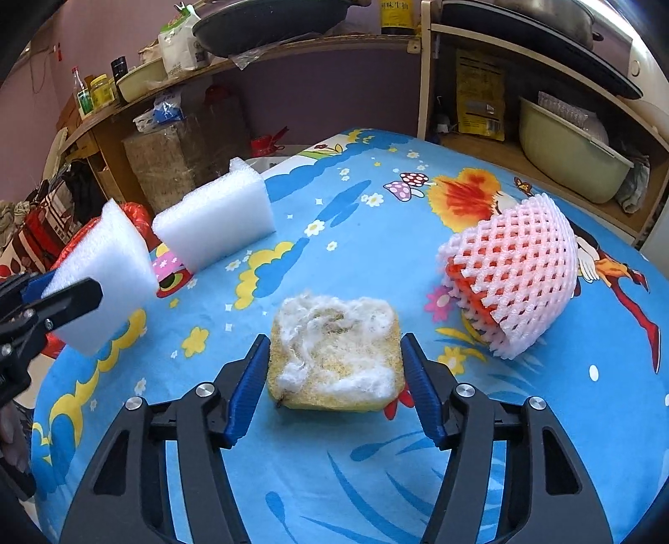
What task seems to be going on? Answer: A gripper seems to be about to pick up the fluffy-topped block between its jaws.
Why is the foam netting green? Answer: It isn't green; it's pink.
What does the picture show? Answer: Black gripper jaws reach around a yellowish, fluffy-topped block on a blue patterned cloth, with white foam blocks, an object in pink netting and cluttered shelves around it.
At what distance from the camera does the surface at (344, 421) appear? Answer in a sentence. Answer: The camera is separated from the surface at (344, 421) by 11.5 centimeters.
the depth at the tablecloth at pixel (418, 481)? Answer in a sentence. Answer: Along the camera's viewing axis, the tablecloth at pixel (418, 481) is 9.1 centimeters out.
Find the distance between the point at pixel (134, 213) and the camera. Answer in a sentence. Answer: From the viewpoint of this photo, the point at pixel (134, 213) is 28.6 centimeters away.
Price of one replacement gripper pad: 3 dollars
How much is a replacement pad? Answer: 3 dollars
